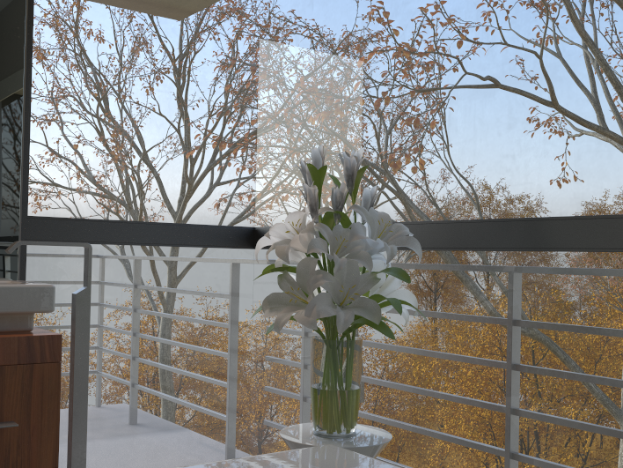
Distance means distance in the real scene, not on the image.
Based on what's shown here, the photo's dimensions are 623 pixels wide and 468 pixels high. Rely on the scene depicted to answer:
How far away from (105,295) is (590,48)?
33.2ft

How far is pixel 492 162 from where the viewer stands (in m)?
4.34

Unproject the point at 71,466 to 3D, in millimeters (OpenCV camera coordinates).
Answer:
(-788, 764, 2547)

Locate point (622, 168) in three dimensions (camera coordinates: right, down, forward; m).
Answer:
(1.49, -0.31, 3.75)

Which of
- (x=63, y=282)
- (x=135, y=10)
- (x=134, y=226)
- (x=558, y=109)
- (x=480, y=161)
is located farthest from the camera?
(x=558, y=109)

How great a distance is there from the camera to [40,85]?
5.21 metres

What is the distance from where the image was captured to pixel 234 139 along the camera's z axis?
243 inches

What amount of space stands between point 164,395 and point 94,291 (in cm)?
358

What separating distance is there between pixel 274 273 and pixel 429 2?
218 cm

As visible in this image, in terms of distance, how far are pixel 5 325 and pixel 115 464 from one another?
558cm

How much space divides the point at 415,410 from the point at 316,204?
50259 millimetres

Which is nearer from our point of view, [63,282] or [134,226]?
[134,226]

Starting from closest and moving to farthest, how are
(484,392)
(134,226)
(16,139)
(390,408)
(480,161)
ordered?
1. (16,139)
2. (134,226)
3. (480,161)
4. (484,392)
5. (390,408)

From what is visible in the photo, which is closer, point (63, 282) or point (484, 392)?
point (63, 282)

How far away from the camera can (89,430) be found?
814cm

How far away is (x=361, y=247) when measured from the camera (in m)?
2.02

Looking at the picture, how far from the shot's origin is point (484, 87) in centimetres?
1157

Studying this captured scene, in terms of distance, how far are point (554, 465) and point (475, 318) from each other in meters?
1.31

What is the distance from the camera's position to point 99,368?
28.1 ft

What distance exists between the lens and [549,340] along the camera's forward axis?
13939 millimetres

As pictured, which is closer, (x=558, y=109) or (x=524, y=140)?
(x=524, y=140)

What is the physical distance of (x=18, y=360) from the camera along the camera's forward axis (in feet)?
7.45

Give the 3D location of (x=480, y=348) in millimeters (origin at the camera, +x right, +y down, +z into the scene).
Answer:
(8267, 5588, 38090)
